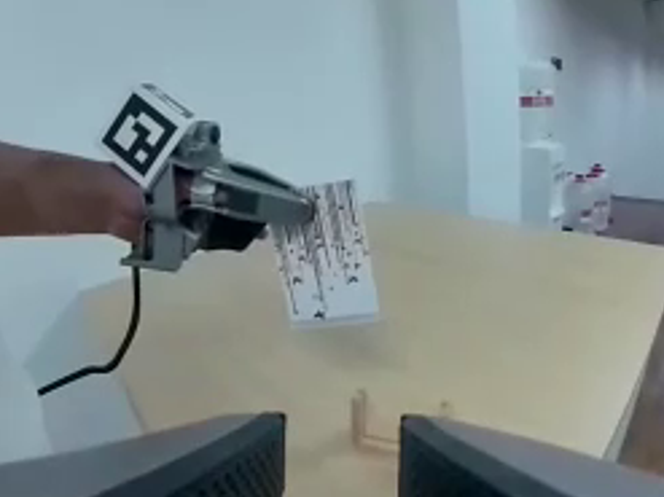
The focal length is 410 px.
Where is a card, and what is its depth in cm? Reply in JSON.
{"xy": [329, 253], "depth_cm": 36.0}
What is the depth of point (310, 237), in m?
0.36
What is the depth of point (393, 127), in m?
1.52
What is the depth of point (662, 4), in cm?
399.6
